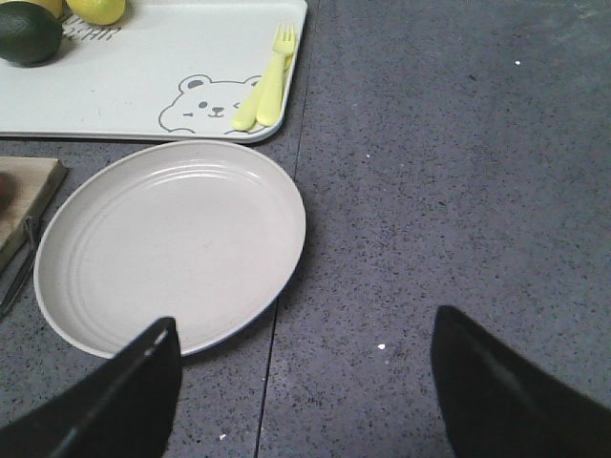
Query: Looking at this photo, is the point at 601,270 or the point at 452,172 farther from where the picture was taken?
A: the point at 452,172 B: the point at 601,270
Result: A
Query: Give me the depth of the point at 143,291.
A: 347 millimeters B: 199 millimeters
Result: A
Query: Can you tell me whether the point at 323,90 or the point at 431,233 is closer to the camera?
A: the point at 431,233 B: the point at 323,90
Result: A
Query: Is the point at 439,354 nearer the camera than the point at 407,115 is?
A: No B: Yes
Result: B
